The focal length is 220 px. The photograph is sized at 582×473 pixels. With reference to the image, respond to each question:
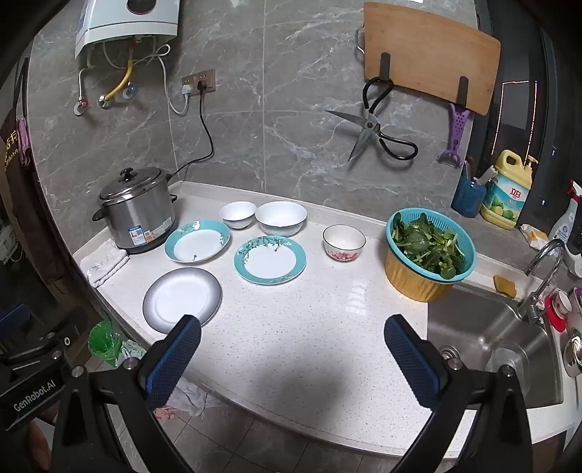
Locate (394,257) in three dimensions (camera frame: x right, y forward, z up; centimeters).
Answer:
(24.2, 49.4, -1.2)

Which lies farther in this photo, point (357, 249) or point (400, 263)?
point (357, 249)

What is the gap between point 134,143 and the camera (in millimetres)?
615

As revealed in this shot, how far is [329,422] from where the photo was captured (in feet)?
0.95

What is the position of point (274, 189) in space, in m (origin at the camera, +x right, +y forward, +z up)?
(-0.061, 0.743, 0.213)

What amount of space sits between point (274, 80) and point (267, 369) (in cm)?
72.2

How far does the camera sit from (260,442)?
2.622 feet

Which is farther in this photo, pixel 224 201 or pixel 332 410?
pixel 224 201

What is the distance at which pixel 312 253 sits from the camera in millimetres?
616

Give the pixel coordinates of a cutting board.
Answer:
[429,55]

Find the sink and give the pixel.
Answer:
(491, 338)

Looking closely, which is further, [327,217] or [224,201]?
[224,201]

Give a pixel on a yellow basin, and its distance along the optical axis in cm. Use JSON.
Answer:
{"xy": [413, 283], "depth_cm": 46.3}

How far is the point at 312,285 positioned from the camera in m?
0.53

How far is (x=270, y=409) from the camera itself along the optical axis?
1.005ft

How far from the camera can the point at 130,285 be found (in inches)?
19.63

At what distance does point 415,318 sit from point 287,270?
339 mm

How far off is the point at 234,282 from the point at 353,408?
38.4 centimetres

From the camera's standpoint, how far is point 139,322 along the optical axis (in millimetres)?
416

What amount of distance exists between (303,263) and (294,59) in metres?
0.57
